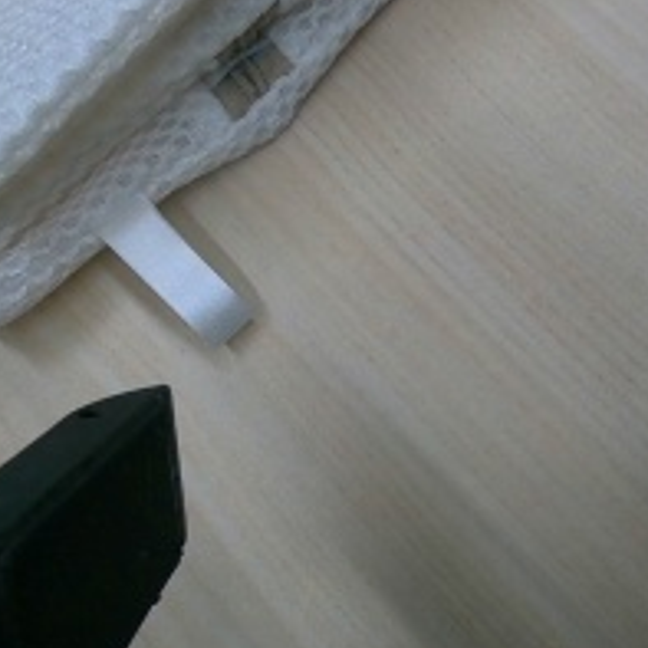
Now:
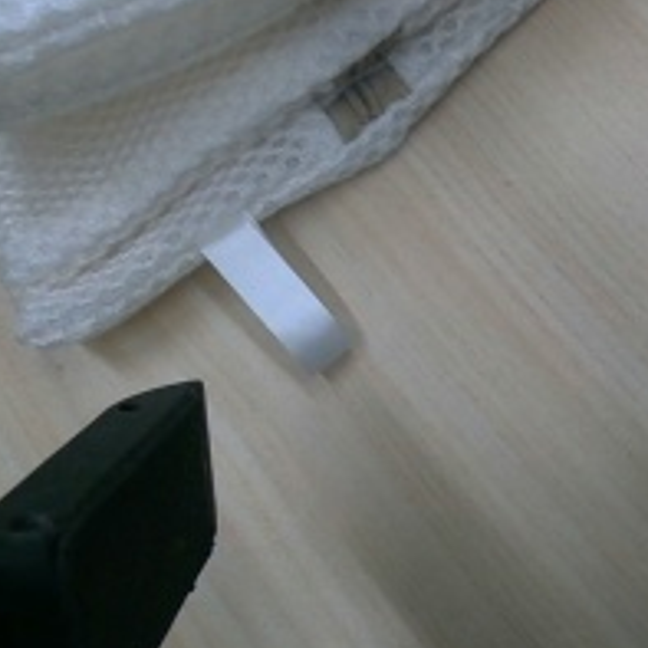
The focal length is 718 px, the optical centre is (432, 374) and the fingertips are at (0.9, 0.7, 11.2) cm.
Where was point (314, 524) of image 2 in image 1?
[237, 509]
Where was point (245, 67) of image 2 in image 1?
[128, 51]
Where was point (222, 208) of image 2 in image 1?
[116, 191]
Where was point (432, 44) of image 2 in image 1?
[311, 19]
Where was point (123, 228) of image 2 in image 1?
[22, 217]
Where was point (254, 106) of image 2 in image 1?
[140, 87]
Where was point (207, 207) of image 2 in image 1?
[101, 191]
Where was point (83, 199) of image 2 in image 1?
out of view
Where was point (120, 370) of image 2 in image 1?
[32, 356]
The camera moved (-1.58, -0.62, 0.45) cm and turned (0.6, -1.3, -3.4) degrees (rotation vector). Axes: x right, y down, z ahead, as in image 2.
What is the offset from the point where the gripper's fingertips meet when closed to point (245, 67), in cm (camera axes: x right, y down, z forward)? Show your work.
Match in image 1: (128, 51)
Lens distortion: small
Without the rotation = (128, 51) rotated by (-0.6, 1.3, 3.4) degrees = (168, 46)
Parallax in x = 168 - 245 = -77 px
Pixels from centre = 168 - 432 = -264 px
Depth = (focal length · move right - pixels from centre · move ahead) / parallax = (718 · (-1.58) - (-264) · 0.45) / (-77) = (-1134.44 - (-118.8)) / (-77) = -1015.64 / (-77) = 13.2 cm
Right of the camera = (x - centre x) · depth / focal length = (245 - 432) · 13.2 / 718 = -3.4 cm
Down from the camera = (y - centre y) · depth / focal length = (67 - 374) · 13.2 / 718 = -5.6 cm
Offset = (right, down, depth) - fingertips = (-3.4, -5.6, 13.2) - (0.9, 0.7, 11.2) = (-4.3, -6.3, 2.0) cm
If I closed now, would that point be between the fingertips? no
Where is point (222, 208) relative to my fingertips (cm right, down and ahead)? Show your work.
Match in image 1: (116, 191)
Lens distortion: small
Without the rotation = (116, 191) rotated by (-0.6, 1.3, 3.4) degrees = (147, 183)
Parallax in x = 147 - 222 = -75 px
Pixels from centre = 147 - 432 = -285 px
Depth = (focal length · move right - pixels from centre · move ahead) / parallax = (718 · (-1.58) - (-285) · 0.45) / (-75) = (-1134.44 - (-128.25)) / (-75) = -1006.19 / (-75) = 13.4 cm
Right of the camera = (x - centre x) · depth / focal length = (222 - 432) · 13.4 / 718 = -3.9 cm
Down from the camera = (y - centre y) · depth / focal length = (208 - 374) · 13.4 / 718 = -3.1 cm
Offset = (right, down, depth) - fingertips = (-3.9, -3.1, 13.4) - (0.9, 0.7, 11.2) = (-4.8, -3.8, 2.2) cm
If I closed now, would that point be between the fingertips? no
